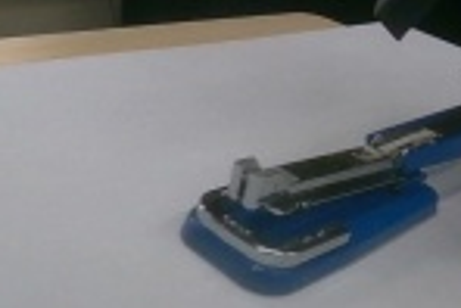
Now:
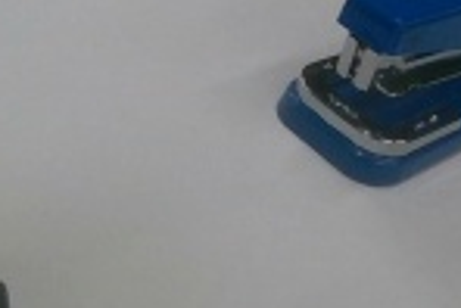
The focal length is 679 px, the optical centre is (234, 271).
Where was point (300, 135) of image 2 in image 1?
[201, 254]
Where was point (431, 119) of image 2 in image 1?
[319, 233]
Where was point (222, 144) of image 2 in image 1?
[129, 265]
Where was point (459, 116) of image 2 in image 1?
[346, 230]
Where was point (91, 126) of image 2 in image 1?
[5, 253]
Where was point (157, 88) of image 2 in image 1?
[70, 220]
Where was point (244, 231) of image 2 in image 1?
out of view
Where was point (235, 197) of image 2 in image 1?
out of view
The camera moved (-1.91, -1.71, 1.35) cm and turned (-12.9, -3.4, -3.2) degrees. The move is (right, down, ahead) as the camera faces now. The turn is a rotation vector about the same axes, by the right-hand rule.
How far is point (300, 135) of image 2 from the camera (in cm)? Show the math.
Match in image 1: (201, 254)
Lens distortion: small
Without the rotation = (201, 254) rotated by (12.9, 3.4, 3.2) degrees = (246, 97)
Parallax in x = 246 - 300 = -54 px
Pixels from centre = 246 - 234 = 12 px
Depth = (focal length * move right - pixels from centre * move ahead) / parallax = (679 * (-1.91) - 12 * 1.35) / (-54) = (-1296.89 - 16.2) / (-54) = -1313.09 / (-54) = 24.3 cm
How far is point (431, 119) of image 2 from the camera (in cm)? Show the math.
Match in image 1: (319, 233)
Lens distortion: small
Without the rotation = (319, 233) rotated by (12.9, 3.4, 3.2) degrees = (371, 80)
Parallax in x = 371 - 431 = -60 px
Pixels from centre = 371 - 234 = 137 px
Depth = (focal length * move right - pixels from centre * move ahead) / parallax = (679 * (-1.91) - 137 * 1.35) / (-60) = (-1296.89 - 184.95) / (-60) = -1481.84 / (-60) = 24.7 cm
